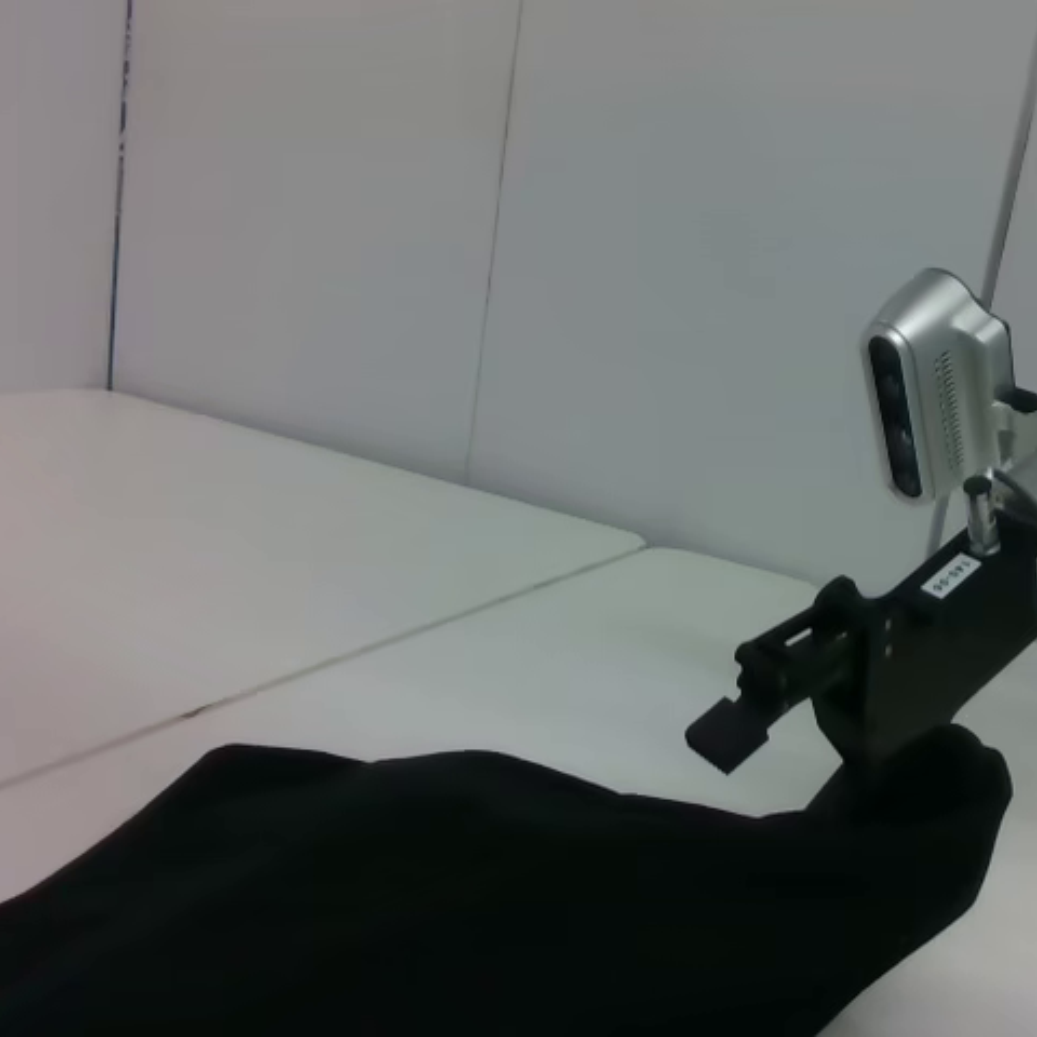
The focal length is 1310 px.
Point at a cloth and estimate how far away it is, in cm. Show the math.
Position in the image: (294, 891)
Endpoints: (2, 905), (982, 879)
Apparent span = sqrt((982 - 2)**2 + (905 - 879)**2) = 980 px
Actual span ~ 32.6 cm
Depth = focal length * actual span / apparent span = 1310 * 32.6 / 980 = 43.6 cm
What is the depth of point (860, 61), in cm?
84.7
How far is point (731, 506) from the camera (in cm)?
94.6
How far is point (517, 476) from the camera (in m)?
1.019
